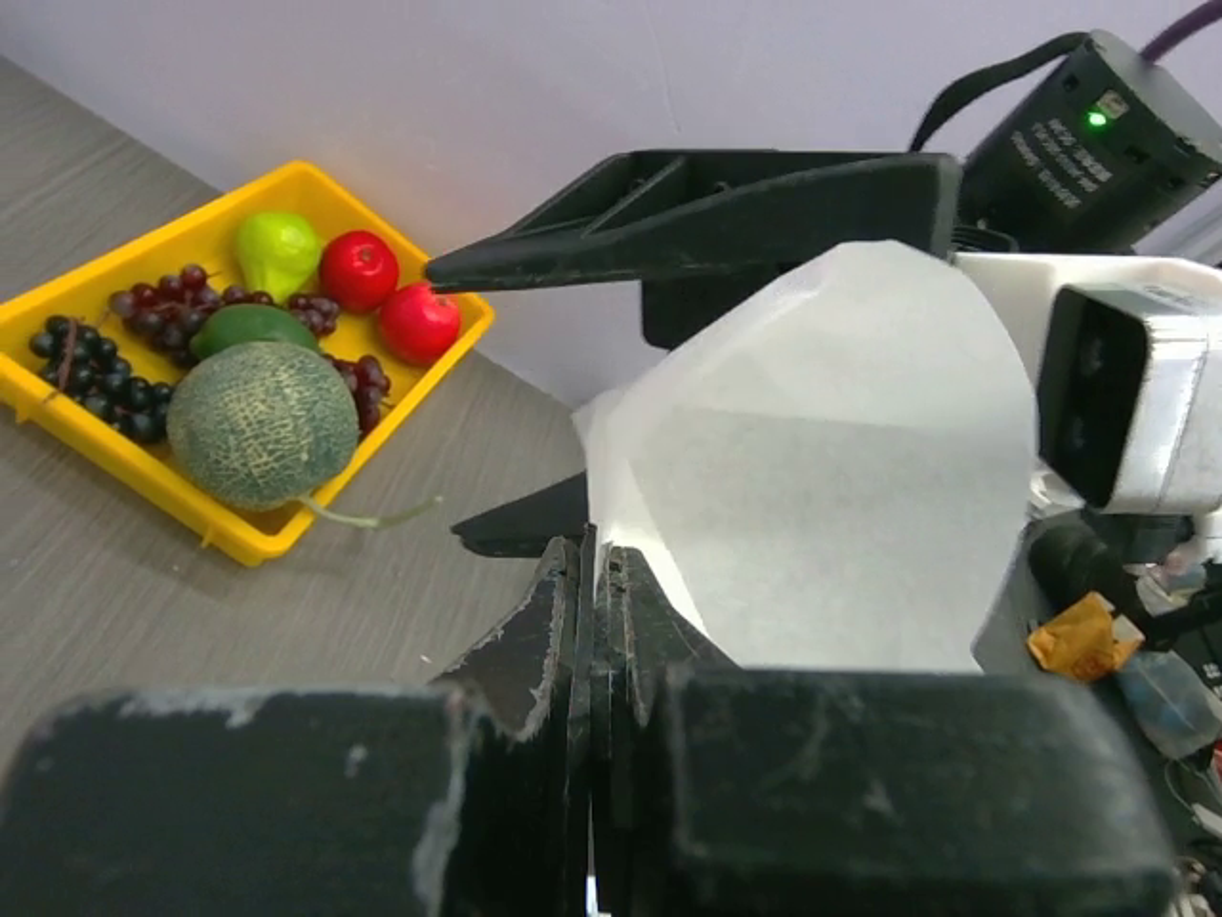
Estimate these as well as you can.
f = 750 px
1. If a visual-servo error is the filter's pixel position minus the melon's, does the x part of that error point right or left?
right
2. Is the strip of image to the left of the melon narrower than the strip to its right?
yes
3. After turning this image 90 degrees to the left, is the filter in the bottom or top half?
top
